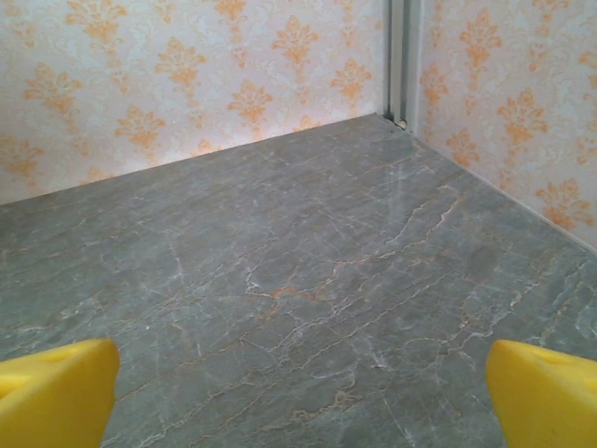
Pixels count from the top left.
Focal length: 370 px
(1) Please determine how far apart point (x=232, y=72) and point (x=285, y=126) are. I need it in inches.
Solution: Close to 3.9 inches.
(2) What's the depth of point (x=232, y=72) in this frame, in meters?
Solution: I'd say 0.452 meters.
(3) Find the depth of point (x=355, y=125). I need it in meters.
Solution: 0.466 meters from the camera.
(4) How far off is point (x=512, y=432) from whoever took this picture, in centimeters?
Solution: Somewhere near 8.4 centimeters.
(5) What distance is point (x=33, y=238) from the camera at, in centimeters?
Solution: It's about 34.1 centimeters away.
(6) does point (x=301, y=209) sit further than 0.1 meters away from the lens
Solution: yes
